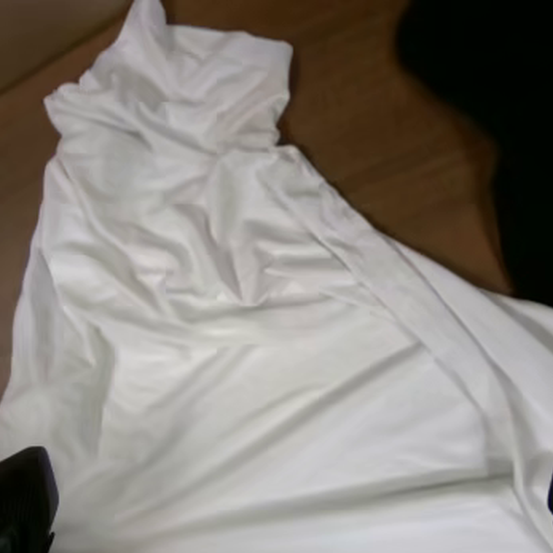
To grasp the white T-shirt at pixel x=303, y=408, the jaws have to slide left.
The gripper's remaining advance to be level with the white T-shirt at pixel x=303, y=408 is 11 inches.
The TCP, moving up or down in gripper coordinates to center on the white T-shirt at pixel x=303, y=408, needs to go 8 inches down.
